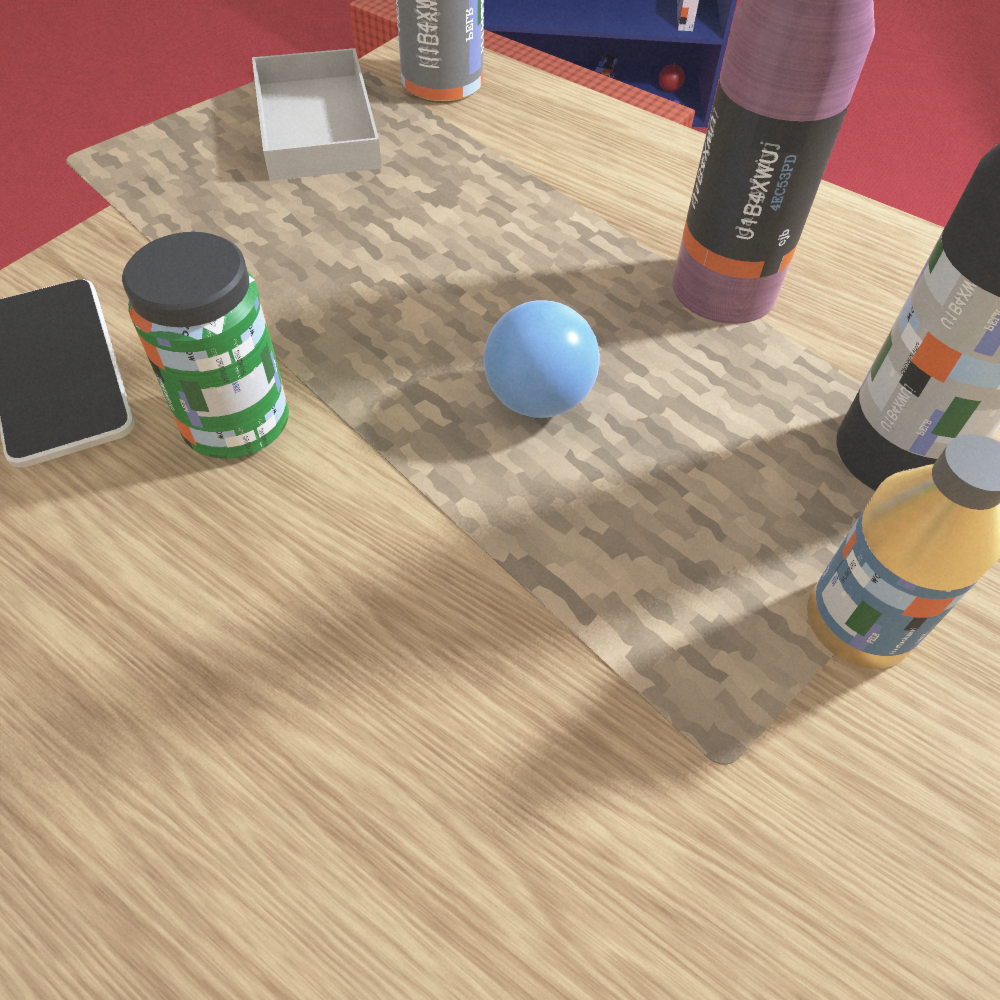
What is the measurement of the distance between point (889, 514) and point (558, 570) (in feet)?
0.571

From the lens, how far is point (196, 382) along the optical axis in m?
0.457

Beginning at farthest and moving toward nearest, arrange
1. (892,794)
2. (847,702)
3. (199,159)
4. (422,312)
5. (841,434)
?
1. (199,159)
2. (422,312)
3. (841,434)
4. (847,702)
5. (892,794)

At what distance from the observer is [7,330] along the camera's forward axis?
567 mm

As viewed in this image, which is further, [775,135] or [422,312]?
[422,312]

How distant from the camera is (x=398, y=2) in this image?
2.319ft

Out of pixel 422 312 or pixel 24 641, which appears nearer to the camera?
pixel 24 641

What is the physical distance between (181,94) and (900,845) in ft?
8.372

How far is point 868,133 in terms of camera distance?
7.555 feet

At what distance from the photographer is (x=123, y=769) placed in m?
0.406

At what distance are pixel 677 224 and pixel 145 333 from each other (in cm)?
41.3

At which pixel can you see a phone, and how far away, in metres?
(58, 375), 0.544 metres

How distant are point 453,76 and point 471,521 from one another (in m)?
0.451

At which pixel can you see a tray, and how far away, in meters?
(315,114), 0.736 meters

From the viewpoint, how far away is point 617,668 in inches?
17.40

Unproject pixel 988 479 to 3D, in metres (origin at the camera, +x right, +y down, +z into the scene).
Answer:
(0.198, -0.008, 0.346)

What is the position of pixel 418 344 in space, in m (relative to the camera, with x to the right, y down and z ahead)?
(-0.055, -0.106, 0.578)

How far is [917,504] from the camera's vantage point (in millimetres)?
368

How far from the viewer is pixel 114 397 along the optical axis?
1.752ft
